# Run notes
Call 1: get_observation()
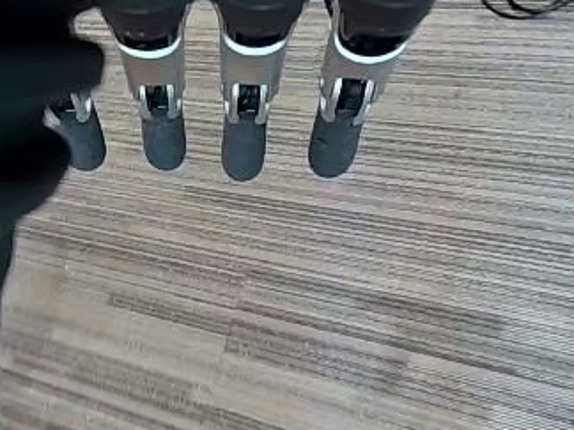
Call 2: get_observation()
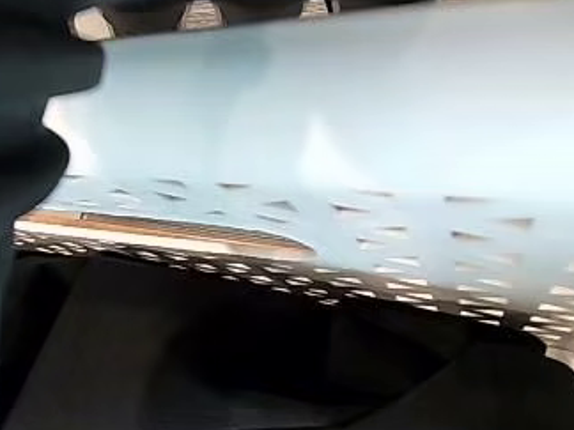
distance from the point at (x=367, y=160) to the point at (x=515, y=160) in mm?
15 mm
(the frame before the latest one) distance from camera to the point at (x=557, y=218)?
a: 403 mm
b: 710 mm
b: 710 mm
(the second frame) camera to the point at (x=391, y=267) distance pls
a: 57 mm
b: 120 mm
b: 120 mm
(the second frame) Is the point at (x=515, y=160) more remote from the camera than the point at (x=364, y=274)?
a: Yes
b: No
b: No
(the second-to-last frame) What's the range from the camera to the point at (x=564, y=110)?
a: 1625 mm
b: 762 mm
b: 762 mm
